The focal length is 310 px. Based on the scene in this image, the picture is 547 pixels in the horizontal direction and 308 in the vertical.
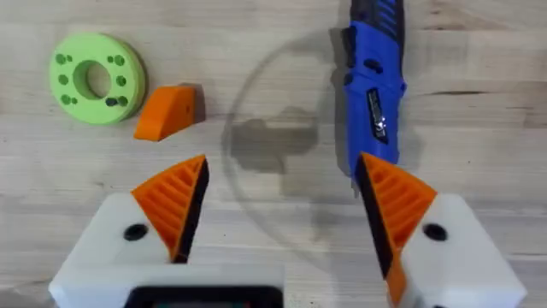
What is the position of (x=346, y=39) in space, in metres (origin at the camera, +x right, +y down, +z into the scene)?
(0.063, -0.099, 0.283)

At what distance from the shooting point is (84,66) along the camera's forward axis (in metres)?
0.308

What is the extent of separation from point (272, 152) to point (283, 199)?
0.178 feet

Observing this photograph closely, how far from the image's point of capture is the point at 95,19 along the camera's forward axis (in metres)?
0.309

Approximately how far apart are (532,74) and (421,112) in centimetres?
10.8

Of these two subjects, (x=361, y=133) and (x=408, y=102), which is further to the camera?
(x=408, y=102)

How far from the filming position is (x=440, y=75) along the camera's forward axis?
30.6cm

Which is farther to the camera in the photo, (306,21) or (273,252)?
(273,252)

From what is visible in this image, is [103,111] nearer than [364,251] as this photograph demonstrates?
Yes

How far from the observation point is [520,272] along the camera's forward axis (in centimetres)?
34.8

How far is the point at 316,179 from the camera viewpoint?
0.335m

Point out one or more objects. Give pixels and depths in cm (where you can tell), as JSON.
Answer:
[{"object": "screwdriver", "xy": [375, 81], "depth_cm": 27.0}, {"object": "ring", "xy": [97, 78]}]

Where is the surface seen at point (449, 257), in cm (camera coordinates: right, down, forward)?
(6.0, 3.7, 10.8)

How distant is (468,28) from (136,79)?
32.1 centimetres

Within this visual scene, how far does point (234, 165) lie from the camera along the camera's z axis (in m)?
0.336

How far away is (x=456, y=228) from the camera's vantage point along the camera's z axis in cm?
12.1

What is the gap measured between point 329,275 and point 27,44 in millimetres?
405

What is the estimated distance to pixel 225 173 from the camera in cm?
33.8
